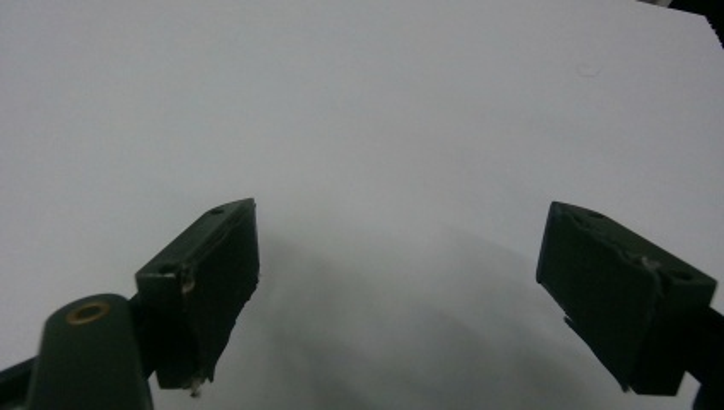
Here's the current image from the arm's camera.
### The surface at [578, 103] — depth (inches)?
8.9 in, roughly.

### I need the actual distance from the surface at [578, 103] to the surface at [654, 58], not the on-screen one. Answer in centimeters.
Around 10.3 cm.

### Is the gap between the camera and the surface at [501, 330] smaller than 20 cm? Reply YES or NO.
YES

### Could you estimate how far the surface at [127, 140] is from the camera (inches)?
6.7 in or so.

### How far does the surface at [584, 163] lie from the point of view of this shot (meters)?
That's 0.195 m.

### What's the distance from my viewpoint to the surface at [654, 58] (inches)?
Roughly 10.6 in.

